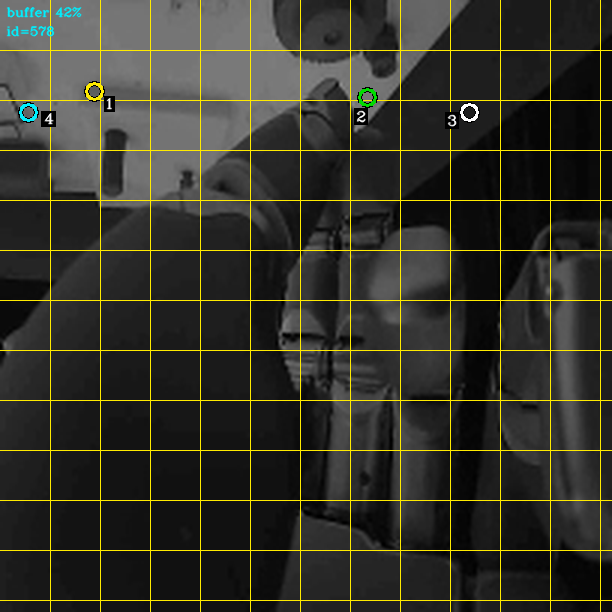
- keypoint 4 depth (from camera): 237 mm
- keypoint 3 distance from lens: 302 mm
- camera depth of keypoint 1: 231 mm
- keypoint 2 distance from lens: 278 mm
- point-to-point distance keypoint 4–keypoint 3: 343 mm
